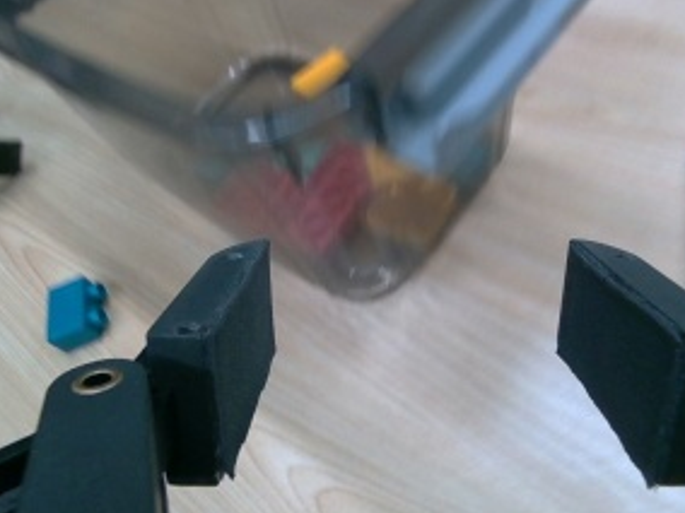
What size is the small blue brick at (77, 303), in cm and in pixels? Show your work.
Real size ≈ 3.3 cm
Opposite edges: (77, 278), (77, 345)
Size in pixels = 345 - 278 = 67 px
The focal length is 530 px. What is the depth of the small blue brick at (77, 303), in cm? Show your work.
Depth = focal length × real size / size in pixels = 530 × 3.3 / 67 = 26.1 cm
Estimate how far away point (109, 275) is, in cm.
27.9
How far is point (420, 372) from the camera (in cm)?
21.3
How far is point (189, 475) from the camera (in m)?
0.073
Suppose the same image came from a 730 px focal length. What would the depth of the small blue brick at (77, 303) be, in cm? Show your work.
Depth = focal length × real size / size in pixels = 730 × 3.3 / 67 = 36.0 cm
